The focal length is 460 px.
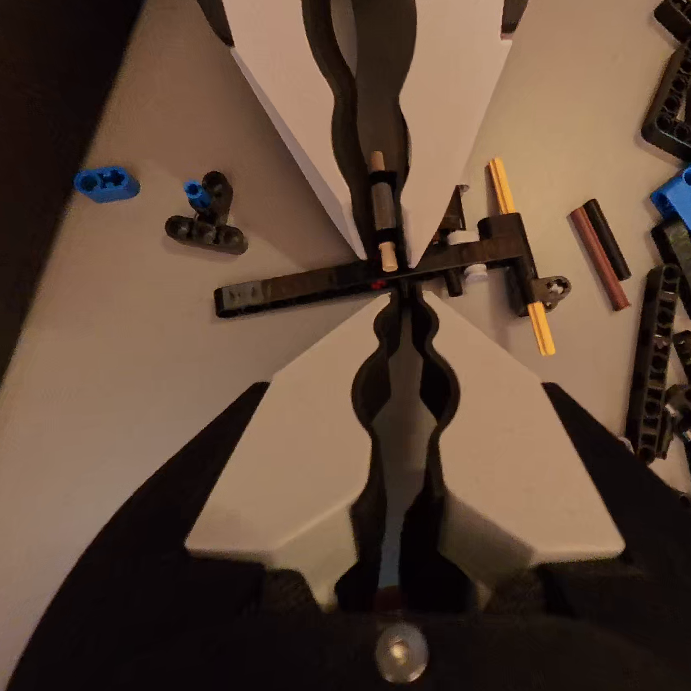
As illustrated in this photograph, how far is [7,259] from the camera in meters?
0.14

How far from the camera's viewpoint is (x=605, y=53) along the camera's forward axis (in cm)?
15.5

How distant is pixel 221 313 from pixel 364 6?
117mm

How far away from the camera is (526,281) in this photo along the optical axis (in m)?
0.14

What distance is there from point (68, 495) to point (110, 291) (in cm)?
6.4

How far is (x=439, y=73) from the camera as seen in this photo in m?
0.10

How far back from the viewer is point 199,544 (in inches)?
2.68

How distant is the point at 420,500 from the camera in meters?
0.15

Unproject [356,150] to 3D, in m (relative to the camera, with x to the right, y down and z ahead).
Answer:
(0.004, -0.057, 0.131)

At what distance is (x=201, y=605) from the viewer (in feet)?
0.20

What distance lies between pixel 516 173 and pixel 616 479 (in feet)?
0.40

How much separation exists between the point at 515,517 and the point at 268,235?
12.1 centimetres

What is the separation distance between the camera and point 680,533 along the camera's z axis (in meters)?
0.06

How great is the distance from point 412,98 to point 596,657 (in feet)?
0.36

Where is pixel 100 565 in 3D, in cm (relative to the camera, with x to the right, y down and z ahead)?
(-3.2, 2.9, 6.7)

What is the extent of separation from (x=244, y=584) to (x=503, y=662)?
1.32 inches

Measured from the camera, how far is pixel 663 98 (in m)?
0.15

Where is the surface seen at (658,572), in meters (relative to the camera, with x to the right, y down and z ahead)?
(0.042, 0.030, 0.056)
